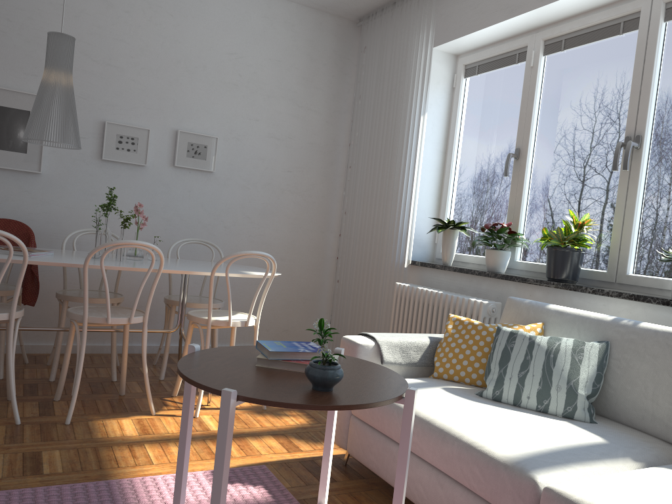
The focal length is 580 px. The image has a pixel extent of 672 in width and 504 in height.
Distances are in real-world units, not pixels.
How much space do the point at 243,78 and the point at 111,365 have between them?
2.41 meters

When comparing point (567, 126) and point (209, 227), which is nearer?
point (567, 126)

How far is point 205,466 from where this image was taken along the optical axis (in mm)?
2510

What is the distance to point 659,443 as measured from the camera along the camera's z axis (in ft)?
6.63

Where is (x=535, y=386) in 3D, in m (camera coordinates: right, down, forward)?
(0.76, 0.48, 2.23)

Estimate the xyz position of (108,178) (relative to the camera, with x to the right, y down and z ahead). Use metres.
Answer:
(-1.65, -0.61, 4.22)

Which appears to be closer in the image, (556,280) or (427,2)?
(556,280)

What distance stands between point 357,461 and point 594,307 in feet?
4.46

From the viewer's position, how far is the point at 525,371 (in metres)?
2.28

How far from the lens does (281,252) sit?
4912 millimetres

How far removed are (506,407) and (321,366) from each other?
3.68 ft

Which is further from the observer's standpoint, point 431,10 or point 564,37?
point 431,10

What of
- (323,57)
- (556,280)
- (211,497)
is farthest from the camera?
(323,57)

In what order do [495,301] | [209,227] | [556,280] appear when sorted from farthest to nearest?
[209,227] → [495,301] → [556,280]

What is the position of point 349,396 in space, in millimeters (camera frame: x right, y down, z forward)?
(32, 318, 1374)

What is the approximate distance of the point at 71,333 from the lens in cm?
309

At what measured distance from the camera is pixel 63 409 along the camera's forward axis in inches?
119

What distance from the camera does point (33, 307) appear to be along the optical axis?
4065 mm

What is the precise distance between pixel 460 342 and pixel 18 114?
325cm

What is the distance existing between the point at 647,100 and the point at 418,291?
1.64 meters

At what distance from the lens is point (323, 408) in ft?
4.21

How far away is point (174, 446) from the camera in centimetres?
269

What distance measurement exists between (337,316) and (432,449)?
290 cm
